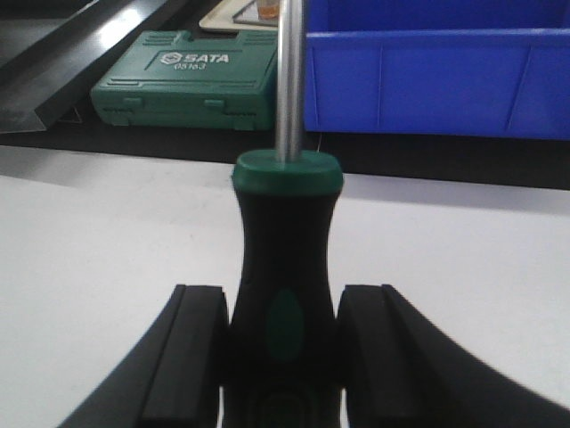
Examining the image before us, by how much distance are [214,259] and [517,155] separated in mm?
484

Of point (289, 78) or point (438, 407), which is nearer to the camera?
point (438, 407)

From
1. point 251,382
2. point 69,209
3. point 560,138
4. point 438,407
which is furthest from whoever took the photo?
point 69,209

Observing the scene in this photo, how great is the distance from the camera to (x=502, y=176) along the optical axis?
677 millimetres

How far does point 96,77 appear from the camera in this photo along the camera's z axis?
0.879 m

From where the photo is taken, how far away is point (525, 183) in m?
0.669

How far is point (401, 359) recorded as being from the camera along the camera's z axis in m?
0.087

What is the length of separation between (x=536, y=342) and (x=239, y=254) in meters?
0.383

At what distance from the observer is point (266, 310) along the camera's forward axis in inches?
3.89

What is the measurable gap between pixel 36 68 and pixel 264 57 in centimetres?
59.9

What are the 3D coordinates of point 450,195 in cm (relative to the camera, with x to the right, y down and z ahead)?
(25.4, -0.5, 67.5)

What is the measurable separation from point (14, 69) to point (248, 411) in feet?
3.886

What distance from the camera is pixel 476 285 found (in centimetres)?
55.5

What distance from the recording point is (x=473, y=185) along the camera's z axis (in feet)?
2.242

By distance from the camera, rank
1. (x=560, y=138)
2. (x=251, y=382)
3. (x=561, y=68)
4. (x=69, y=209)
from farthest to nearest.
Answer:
1. (x=69, y=209)
2. (x=560, y=138)
3. (x=561, y=68)
4. (x=251, y=382)

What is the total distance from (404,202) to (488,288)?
0.177 m

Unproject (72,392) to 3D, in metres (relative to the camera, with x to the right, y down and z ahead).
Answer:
(-0.242, 0.223, 0.511)

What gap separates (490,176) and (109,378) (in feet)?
2.296

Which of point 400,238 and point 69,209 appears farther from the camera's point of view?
point 69,209

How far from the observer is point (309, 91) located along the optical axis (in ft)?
2.307

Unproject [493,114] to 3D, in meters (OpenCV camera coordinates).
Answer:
(0.314, -0.126, 0.663)

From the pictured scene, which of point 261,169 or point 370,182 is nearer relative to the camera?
point 261,169

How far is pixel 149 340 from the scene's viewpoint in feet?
0.297
